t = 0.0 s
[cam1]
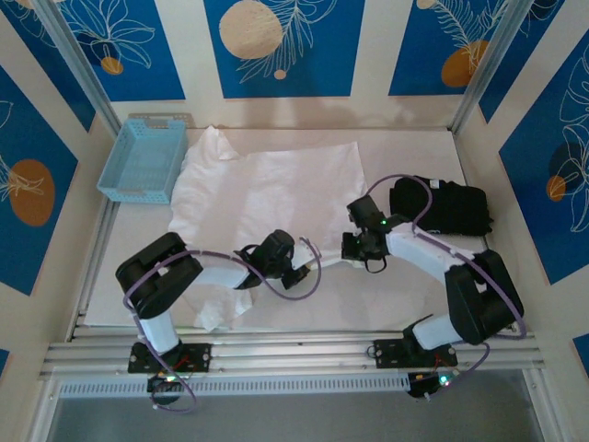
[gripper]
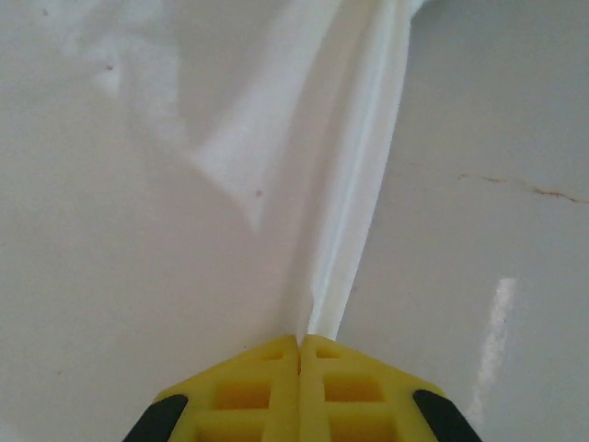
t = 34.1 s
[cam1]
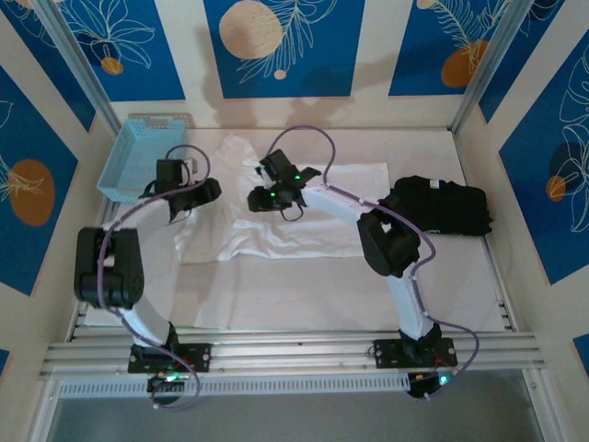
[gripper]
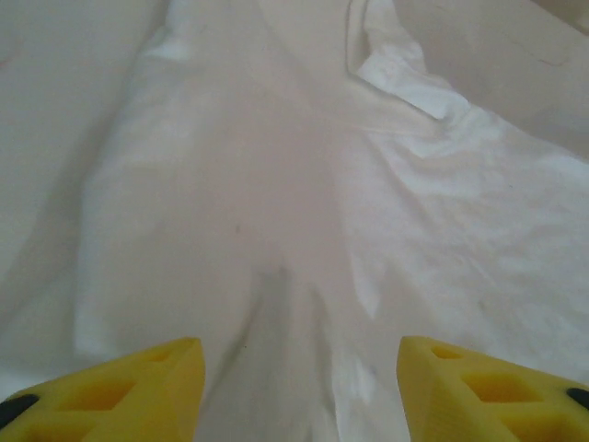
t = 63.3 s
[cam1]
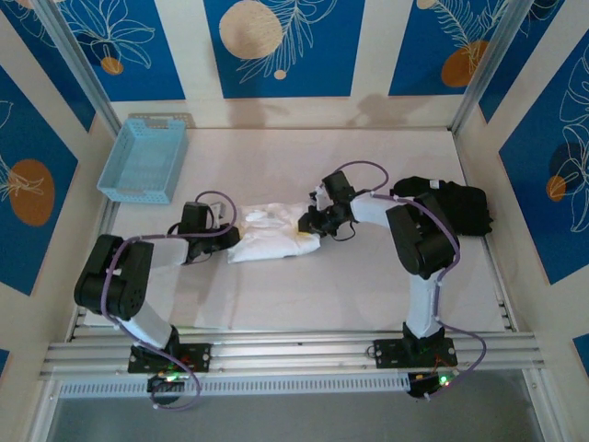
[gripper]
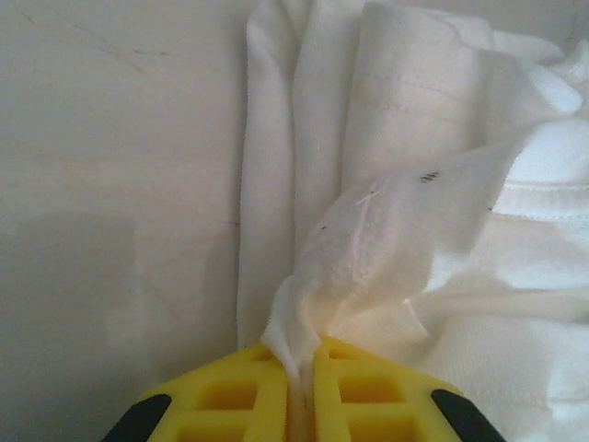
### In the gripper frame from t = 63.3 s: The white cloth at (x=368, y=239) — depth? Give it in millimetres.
112 millimeters

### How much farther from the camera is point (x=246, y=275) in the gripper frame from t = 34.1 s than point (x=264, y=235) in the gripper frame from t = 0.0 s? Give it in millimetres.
71 millimeters

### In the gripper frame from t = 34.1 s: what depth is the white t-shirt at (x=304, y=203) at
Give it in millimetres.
196 millimeters

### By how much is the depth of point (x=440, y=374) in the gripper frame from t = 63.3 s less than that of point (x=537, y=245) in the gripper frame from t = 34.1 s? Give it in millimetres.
154 millimeters

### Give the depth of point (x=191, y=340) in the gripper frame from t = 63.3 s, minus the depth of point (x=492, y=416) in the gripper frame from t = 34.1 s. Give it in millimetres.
30 millimeters

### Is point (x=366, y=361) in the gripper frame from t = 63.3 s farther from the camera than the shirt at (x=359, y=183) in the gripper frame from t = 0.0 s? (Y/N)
N

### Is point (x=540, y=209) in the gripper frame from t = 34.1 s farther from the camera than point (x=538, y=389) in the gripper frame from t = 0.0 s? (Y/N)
Y

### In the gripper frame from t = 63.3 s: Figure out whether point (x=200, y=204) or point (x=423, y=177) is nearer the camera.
Point (x=200, y=204)

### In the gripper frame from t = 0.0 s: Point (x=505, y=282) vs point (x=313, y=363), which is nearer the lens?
Point (x=313, y=363)

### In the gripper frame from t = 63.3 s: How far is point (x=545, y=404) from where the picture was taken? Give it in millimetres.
155 millimeters

